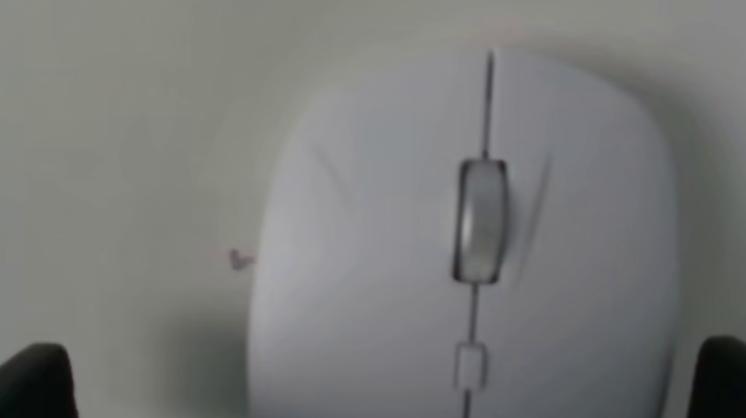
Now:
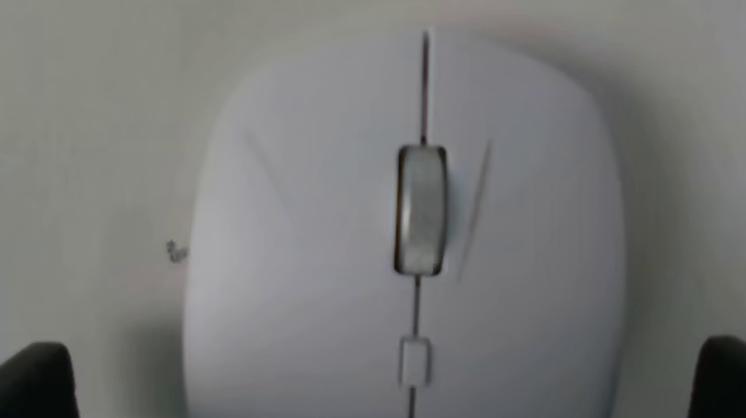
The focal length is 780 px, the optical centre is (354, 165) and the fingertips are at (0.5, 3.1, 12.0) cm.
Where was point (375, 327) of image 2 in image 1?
[435, 333]
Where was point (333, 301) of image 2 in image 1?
[394, 306]
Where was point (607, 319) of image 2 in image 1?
[660, 325]
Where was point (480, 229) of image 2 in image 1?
[537, 239]
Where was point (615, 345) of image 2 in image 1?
[668, 351]
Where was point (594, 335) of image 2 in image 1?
[648, 341]
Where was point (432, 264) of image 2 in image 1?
[489, 273]
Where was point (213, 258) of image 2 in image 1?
[278, 263]
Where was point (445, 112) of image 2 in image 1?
[507, 128]
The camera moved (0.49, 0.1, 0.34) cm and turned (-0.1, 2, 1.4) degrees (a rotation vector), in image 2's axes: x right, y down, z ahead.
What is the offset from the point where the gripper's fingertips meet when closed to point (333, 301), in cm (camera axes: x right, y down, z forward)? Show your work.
In image 1: (394, 306)
Lens distortion: small
With the camera's turn undone = (394, 306) rotated by (0.1, -2, -1.4) degrees = (370, 304)
Disparity in x = 370 - 333 = 37 px
Pixels from centre = 370 - 354 = 16 px
Depth = (focal length * move right - pixels from centre * move ahead) / disparity = (780 * 0.49 - 16 * 0.34) / 37 = (382.2 - 5.44) / 37 = 376.76 / 37 = 10.2 cm
Right of the camera = (x - centre x) * depth / focal length = (333 - 354) * 10.2 / 780 = -0.3 cm
Down from the camera = (y - centre y) * depth / focal length = (301 - 165) * 10.2 / 780 = 1.8 cm
From the fingertips = (right, down, depth) - fingertips = (-0.3, 1.8, 10.2) - (0.5, 3.1, 12.0) = (-0.8, -1.3, -1.8) cm
If I closed now, would that point be between the fingertips? no
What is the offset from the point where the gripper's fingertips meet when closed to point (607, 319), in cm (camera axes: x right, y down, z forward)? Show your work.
In image 1: (660, 325)
Lens distortion: small
With the camera's turn undone = (660, 325) rotated by (0.1, -2, -1.4) degrees = (633, 314)
Disparity in x = 633 - 607 = 26 px
Pixels from centre = 633 - 354 = 279 px
Depth = (focal length * move right - pixels from centre * move ahead) / disparity = (780 * 0.49 - 279 * 0.34) / 26 = (382.2 - 94.86) / 26 = 287.34 / 26 = 11.1 cm
Right of the camera = (x - centre x) * depth / focal length = (607 - 354) * 11.1 / 780 = 3.6 cm
Down from the camera = (y - centre y) * depth / focal length = (319 - 165) * 11.1 / 780 = 2.2 cm
From the fingertips = (right, down, depth) - fingertips = (3.6, 2.2, 11.1) - (0.5, 3.1, 12.0) = (3.1, -0.9, -0.9) cm
If I closed now, would that point be between the fingertips? maybe
